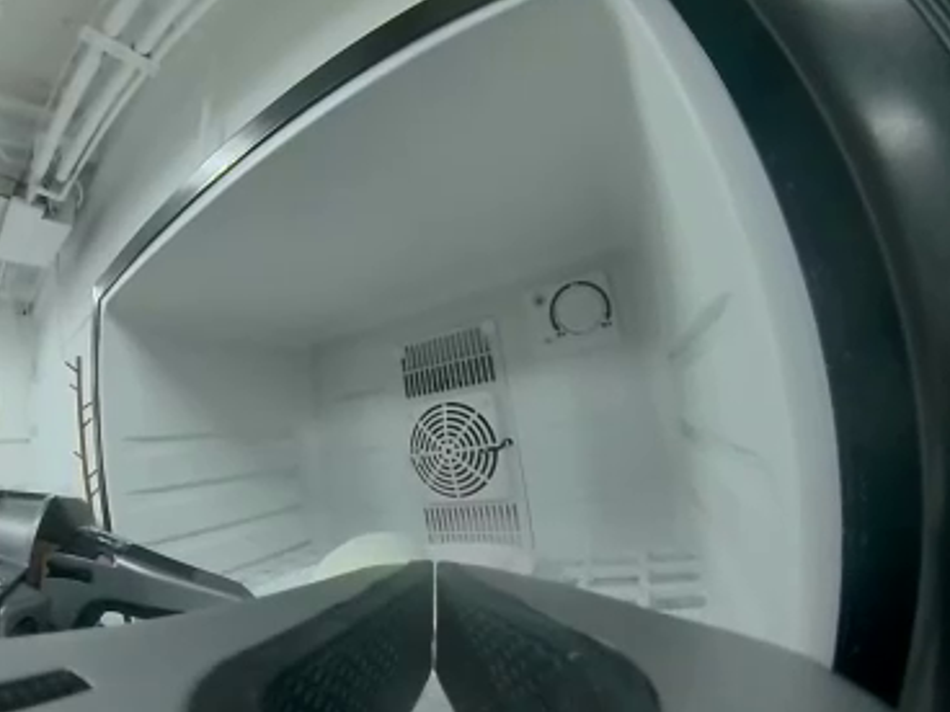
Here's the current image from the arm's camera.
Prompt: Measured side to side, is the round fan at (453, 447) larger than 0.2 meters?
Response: No.

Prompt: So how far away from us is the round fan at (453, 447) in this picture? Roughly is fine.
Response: 0.32 meters.

